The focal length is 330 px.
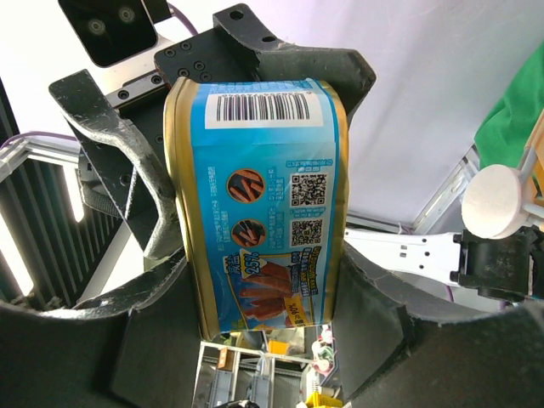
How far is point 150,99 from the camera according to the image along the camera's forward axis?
171mm

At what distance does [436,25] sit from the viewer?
20.25 inches

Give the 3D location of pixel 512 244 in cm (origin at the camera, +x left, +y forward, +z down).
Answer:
(-26.9, 36.6, 4.4)

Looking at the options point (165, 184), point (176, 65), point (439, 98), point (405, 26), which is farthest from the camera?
point (439, 98)

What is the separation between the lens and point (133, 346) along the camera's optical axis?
0.06m

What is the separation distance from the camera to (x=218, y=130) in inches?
3.64

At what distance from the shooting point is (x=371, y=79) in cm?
10.0

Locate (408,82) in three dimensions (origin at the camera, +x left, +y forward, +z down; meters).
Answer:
(-0.240, 0.579, -0.215)

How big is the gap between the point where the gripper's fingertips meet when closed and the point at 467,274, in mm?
337

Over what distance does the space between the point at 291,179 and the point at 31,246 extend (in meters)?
2.99

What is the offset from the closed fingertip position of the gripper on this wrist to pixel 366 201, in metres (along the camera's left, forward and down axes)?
(-0.225, 0.630, -0.026)

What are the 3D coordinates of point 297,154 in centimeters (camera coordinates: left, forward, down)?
(-0.7, 9.5, -1.4)

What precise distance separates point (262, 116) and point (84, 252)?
3.53 metres

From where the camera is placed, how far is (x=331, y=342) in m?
2.63

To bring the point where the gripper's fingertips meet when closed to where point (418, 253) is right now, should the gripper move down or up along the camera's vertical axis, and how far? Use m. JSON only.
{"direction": "down", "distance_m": 0.046}

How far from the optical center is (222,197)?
9.8 cm

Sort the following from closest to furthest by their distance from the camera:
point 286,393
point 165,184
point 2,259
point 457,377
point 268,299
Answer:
1. point 457,377
2. point 165,184
3. point 268,299
4. point 2,259
5. point 286,393

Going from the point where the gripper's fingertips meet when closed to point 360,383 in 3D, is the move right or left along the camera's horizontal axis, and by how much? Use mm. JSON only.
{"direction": "right", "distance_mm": 25}

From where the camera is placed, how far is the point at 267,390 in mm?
3156

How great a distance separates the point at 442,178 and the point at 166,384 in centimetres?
75.3

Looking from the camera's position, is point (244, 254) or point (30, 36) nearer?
point (244, 254)

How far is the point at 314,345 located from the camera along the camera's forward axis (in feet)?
9.38

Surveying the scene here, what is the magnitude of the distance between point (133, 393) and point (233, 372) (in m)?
3.52

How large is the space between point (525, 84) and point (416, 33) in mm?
176

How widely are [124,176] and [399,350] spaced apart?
138 millimetres

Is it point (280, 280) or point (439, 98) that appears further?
point (439, 98)

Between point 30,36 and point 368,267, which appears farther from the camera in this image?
point 30,36
